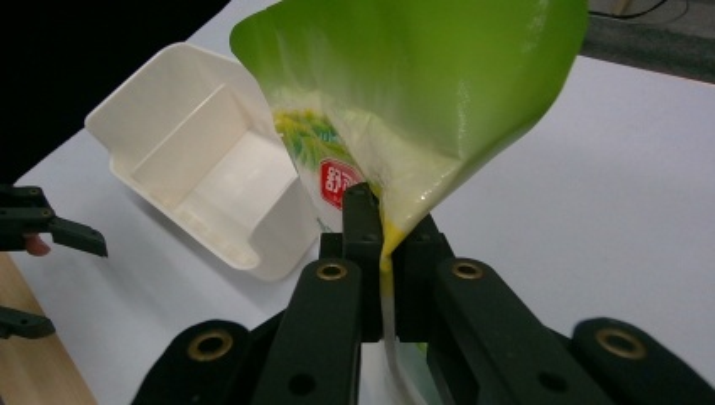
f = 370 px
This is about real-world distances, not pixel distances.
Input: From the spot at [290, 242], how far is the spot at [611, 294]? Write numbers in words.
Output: Twenty-two centimetres.
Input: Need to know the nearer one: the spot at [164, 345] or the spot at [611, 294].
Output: The spot at [611, 294].
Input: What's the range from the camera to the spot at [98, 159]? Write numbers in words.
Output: Forty-five centimetres.
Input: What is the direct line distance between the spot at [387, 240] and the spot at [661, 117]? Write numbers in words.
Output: Thirty-four centimetres.
